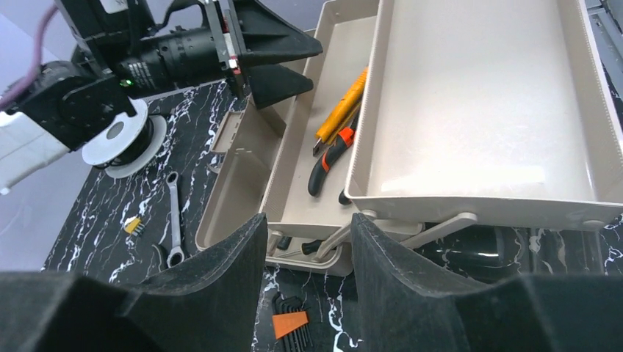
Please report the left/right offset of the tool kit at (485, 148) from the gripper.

Something like 5.9 in right.

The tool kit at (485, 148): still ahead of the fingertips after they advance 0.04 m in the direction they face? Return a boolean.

True

